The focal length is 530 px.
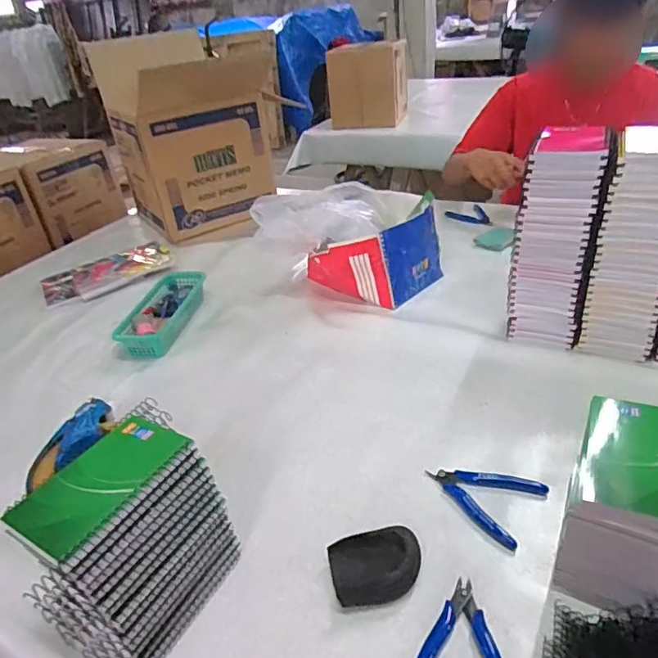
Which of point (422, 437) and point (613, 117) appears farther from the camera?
point (613, 117)

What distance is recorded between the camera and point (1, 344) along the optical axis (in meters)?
0.876

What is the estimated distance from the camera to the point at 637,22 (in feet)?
3.407

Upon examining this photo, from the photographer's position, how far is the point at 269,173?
122.3 cm

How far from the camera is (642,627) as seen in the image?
396 mm

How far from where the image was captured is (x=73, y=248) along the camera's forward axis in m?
1.240

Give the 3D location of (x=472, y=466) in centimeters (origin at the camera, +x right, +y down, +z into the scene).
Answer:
(16.2, 15.4, 59.2)

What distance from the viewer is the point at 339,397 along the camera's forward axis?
2.296ft

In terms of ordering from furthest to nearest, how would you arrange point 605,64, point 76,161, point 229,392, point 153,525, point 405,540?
point 76,161 > point 605,64 > point 229,392 > point 405,540 > point 153,525

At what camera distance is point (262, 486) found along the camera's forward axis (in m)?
0.589

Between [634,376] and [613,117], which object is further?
[613,117]

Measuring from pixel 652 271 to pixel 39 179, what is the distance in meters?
1.259

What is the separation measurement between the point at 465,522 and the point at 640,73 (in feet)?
3.434

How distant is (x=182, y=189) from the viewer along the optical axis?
113.1 centimetres

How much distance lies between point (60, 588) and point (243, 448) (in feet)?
0.930

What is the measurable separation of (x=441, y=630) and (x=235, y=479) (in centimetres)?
26.2

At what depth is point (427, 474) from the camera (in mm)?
587

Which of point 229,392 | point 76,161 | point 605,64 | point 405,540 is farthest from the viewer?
point 76,161

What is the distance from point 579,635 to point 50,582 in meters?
0.402

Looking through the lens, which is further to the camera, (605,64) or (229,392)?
(605,64)

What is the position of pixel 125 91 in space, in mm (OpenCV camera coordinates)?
(-424, -495, 1096)

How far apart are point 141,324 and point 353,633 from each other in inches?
22.56

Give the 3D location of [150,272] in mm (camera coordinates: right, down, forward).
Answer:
(-350, -110, 1029)
